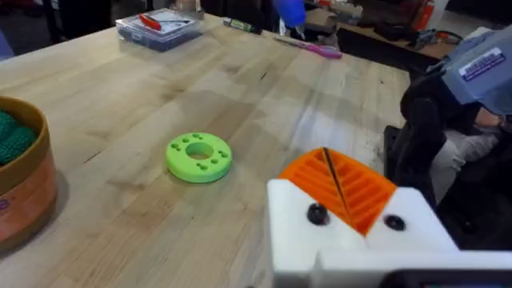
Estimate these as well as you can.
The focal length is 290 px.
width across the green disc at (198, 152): 86 millimetres
